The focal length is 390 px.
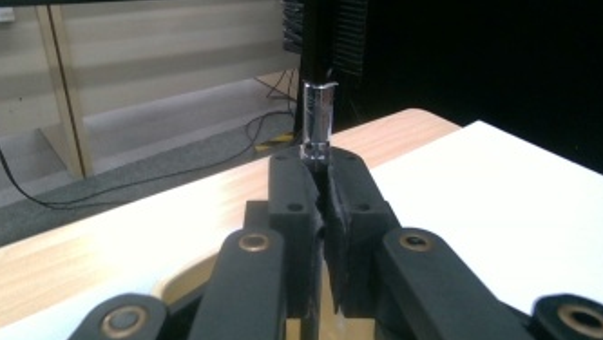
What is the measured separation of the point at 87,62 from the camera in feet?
3.90

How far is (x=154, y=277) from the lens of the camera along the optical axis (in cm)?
28.0

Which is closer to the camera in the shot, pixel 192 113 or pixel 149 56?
pixel 149 56

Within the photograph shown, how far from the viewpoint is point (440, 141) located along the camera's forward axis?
20.21 inches

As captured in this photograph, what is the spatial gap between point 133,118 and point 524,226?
5.074 feet

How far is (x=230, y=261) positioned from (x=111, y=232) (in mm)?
315

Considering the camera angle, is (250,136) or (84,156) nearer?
(84,156)

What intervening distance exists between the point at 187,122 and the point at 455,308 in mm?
1780

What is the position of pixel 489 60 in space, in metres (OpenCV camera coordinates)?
(0.494, -0.289, 1.054)

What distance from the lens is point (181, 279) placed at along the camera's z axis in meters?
0.15

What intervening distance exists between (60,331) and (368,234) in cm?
24.4

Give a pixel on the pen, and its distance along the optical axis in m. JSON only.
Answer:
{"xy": [317, 109], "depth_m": 0.093}

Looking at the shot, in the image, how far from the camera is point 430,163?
0.47m

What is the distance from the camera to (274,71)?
5.888 ft

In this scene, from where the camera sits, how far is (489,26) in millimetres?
1028

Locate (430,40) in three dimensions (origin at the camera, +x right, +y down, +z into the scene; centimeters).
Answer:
(38.3, -38.9, 118.8)

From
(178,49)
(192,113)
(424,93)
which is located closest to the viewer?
(424,93)

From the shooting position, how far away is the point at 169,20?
131.5 centimetres
